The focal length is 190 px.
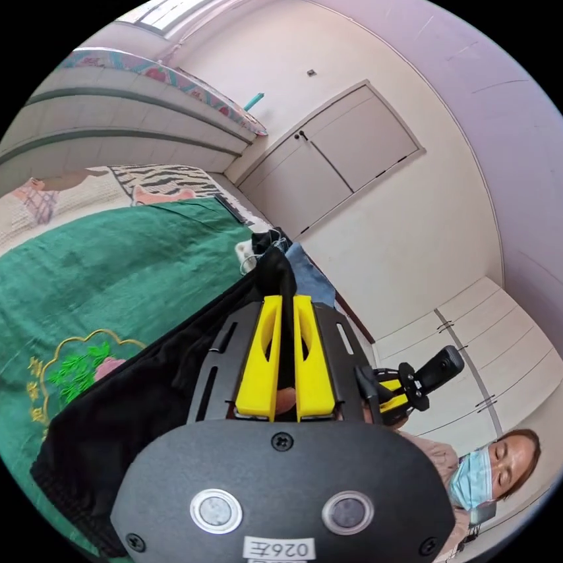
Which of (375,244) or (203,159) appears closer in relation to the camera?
(203,159)

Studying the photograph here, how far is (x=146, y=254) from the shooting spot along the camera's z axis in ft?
1.512

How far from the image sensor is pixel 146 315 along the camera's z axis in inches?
14.92

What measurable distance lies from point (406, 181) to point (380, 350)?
3.281 meters

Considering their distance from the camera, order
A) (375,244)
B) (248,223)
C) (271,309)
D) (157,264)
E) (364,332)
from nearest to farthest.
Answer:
(271,309) → (157,264) → (248,223) → (375,244) → (364,332)

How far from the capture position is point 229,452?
38 millimetres

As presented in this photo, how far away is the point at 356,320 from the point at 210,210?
358.3 cm

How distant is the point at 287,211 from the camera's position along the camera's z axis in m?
2.830

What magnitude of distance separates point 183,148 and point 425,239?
11.990ft

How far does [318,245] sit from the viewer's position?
118.54 inches

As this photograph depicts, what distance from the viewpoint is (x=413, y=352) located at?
9.250 ft

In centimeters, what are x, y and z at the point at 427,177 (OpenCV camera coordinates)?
(224.0, -170.4, 210.8)

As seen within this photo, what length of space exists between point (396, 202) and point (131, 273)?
3.208m

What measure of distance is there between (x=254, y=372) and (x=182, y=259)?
604 mm

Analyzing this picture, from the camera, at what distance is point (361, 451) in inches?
1.45

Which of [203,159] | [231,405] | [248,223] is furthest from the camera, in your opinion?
[203,159]

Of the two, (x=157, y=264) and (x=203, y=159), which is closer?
(x=157, y=264)

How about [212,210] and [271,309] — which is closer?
[271,309]

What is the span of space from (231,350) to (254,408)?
3.0 centimetres

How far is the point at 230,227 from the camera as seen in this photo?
908 millimetres

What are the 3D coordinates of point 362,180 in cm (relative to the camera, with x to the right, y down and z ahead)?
(117.7, -152.9, 240.1)

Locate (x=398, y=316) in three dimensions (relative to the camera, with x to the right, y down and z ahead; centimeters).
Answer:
(247.3, 69.9, 339.7)

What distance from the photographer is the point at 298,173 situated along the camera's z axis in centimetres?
252.2
